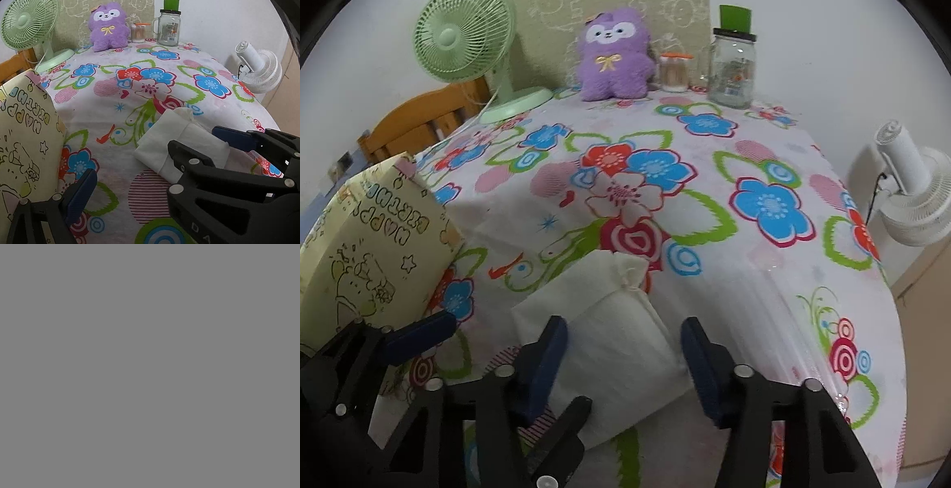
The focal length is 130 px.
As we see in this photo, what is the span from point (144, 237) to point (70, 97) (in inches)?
9.37

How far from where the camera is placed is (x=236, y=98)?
0.733ft

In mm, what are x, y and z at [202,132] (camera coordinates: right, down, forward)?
(55, 10, 129)

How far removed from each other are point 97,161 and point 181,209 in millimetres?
109

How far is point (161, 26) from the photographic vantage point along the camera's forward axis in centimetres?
37.1

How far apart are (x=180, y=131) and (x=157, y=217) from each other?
0.086m

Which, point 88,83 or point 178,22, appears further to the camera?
point 178,22

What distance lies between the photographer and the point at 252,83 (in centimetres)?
50.1

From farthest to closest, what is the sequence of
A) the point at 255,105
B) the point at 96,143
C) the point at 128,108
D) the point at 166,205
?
the point at 255,105 > the point at 128,108 > the point at 96,143 > the point at 166,205

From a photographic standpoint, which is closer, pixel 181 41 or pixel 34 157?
pixel 34 157

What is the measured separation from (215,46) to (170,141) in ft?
2.314

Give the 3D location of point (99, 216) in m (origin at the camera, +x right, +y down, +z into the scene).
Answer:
(-0.046, 0.085, 0.091)

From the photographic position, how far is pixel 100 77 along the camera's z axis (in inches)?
9.74

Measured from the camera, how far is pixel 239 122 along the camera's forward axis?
0.583 feet

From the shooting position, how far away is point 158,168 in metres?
0.117

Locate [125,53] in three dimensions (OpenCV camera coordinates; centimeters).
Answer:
(-6.9, -20.0, 34.6)

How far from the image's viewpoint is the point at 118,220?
91 mm

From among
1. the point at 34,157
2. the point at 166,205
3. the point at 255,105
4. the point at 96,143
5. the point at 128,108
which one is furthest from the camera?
the point at 255,105

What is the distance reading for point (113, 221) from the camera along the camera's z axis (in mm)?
90

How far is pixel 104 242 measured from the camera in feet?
0.241

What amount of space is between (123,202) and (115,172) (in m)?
0.032

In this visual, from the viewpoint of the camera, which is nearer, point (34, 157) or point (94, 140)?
point (34, 157)

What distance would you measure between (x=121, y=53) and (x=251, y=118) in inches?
14.15
